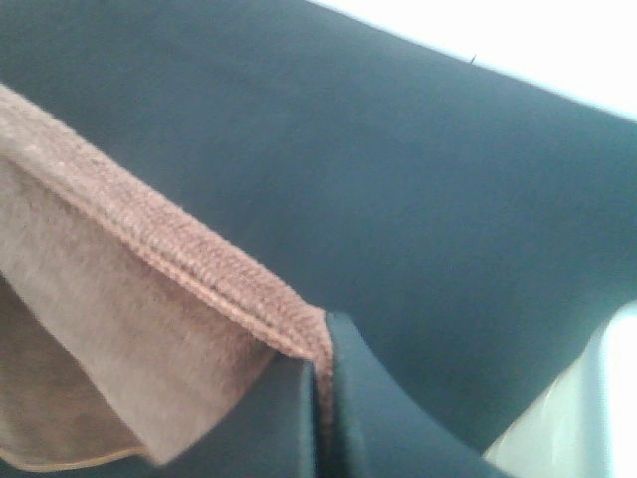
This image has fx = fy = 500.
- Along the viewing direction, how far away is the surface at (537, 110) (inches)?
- 20.2 inches
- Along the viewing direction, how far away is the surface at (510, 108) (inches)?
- 20.2 inches
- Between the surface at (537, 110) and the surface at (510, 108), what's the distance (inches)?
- 1.1 inches
